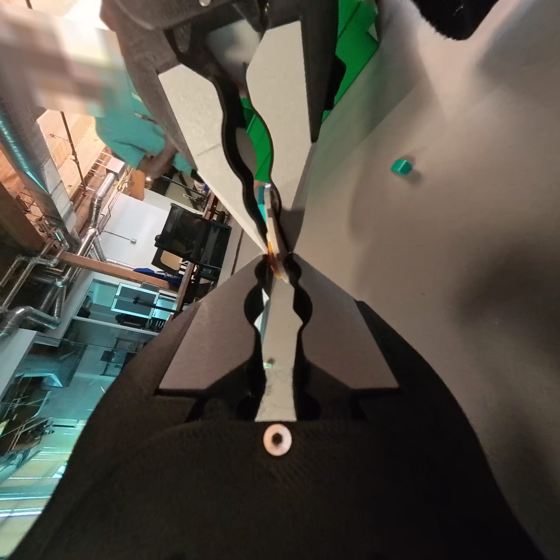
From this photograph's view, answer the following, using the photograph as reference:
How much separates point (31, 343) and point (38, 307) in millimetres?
903

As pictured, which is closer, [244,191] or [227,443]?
[227,443]

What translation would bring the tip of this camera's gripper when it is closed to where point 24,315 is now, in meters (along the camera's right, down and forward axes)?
(-4.008, 0.577, 3.539)

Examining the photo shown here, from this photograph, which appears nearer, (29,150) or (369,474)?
(369,474)

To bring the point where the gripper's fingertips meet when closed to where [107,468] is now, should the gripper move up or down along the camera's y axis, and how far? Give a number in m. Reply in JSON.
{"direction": "down", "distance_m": 0.054}

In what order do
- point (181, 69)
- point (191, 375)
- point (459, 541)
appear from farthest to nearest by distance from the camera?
1. point (181, 69)
2. point (191, 375)
3. point (459, 541)

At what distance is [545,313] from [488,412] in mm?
45

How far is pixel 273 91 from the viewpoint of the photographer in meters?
0.101

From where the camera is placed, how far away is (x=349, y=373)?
68 millimetres

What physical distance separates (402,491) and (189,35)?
159mm

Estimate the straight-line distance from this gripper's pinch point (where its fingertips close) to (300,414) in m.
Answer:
0.138

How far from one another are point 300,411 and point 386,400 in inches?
6.29

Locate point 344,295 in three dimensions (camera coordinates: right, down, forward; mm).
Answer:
(27, 6, 99)

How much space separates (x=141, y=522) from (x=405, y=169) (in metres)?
0.214

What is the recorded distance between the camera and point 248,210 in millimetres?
133

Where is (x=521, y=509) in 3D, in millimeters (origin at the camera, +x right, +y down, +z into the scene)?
(84, 80, 82)

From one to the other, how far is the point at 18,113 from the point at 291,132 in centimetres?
369.9

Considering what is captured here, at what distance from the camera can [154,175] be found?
3.632 ft

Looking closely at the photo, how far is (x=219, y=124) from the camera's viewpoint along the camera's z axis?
11.2 cm

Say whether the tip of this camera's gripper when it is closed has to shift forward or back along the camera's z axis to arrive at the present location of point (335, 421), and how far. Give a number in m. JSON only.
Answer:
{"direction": "back", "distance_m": 0.098}

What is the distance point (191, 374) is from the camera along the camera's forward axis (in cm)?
6.7

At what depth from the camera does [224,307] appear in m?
0.092

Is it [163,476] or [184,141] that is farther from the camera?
[184,141]

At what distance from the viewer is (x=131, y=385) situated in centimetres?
6.4

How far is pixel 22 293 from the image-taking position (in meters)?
4.128

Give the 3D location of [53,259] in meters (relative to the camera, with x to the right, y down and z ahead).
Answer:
(-3.807, -0.346, 3.949)

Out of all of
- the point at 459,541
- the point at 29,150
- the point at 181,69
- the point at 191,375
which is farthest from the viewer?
the point at 29,150
